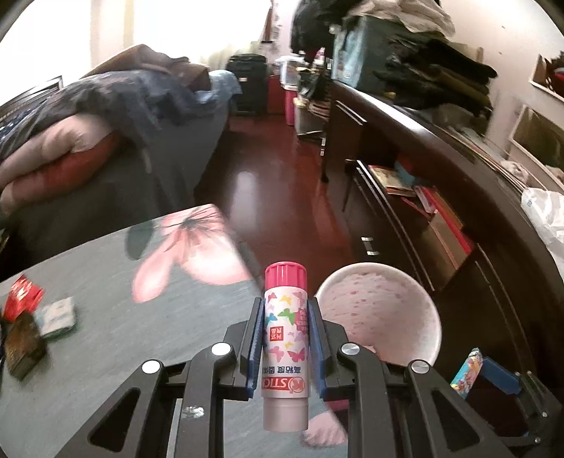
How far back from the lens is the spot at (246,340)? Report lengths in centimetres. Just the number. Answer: 7.9
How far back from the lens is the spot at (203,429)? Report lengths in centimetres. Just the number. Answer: 3.7
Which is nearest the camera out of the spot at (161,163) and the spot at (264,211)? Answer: spot at (161,163)
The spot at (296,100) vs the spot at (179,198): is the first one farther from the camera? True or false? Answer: True
